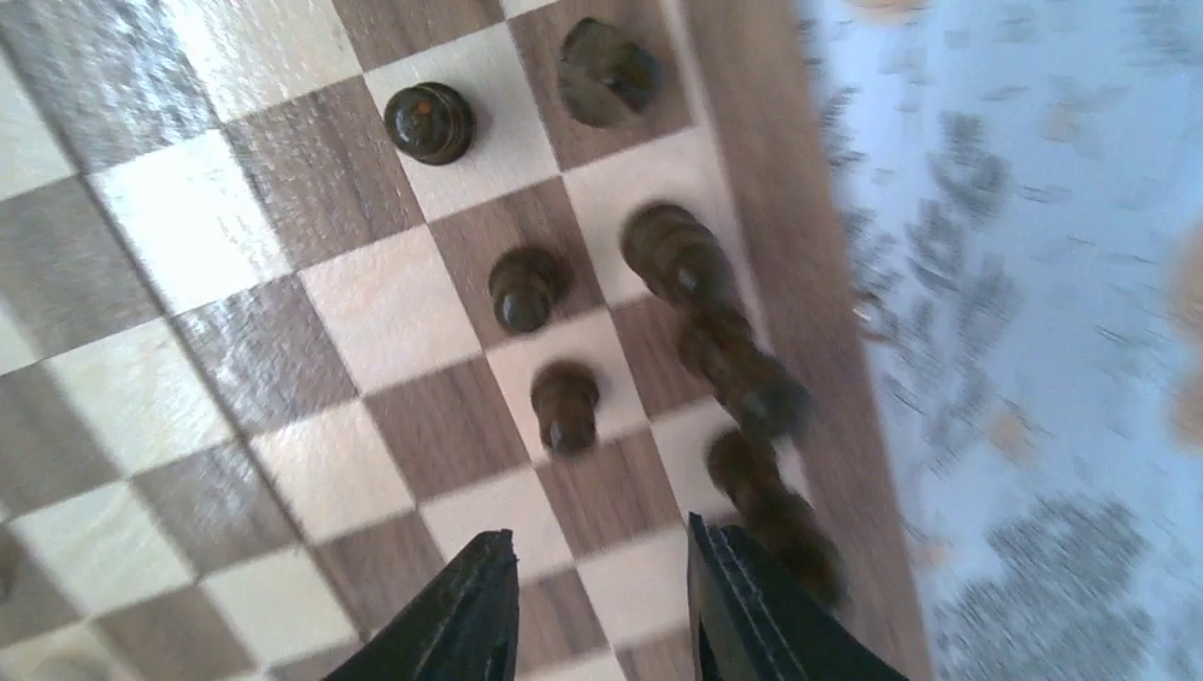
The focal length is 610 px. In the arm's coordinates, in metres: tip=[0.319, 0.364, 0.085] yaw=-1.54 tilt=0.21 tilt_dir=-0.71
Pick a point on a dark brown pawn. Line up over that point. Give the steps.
Dark brown pawn: at (565, 393)
Where the gripper would land: (588, 425)
Gap right in the picture ~ -0.006 m
Gap up in the picture ~ 0.013 m
Picture right, in the arm's axes = (cos(yaw), sin(yaw)) = (cos(-1.54), sin(-1.54)) = (0.031, -1.000)
Picture up, in the arm's axes = (-sin(yaw), cos(yaw)) = (1.000, 0.031)
Move = gap right * picture right + gap up * picture up = -0.006 * (0.031, -1.000) + 0.013 * (1.000, 0.031) = (0.013, 0.006) m
Target = tip + move = (0.319, 0.364) + (0.013, 0.006) = (0.332, 0.370) m
Distance to move = sqrt(0.013**2 + 0.006**2) = 0.014 m
Lined up before the move (within 0.02 m)? 0.014 < 0.02, so yes
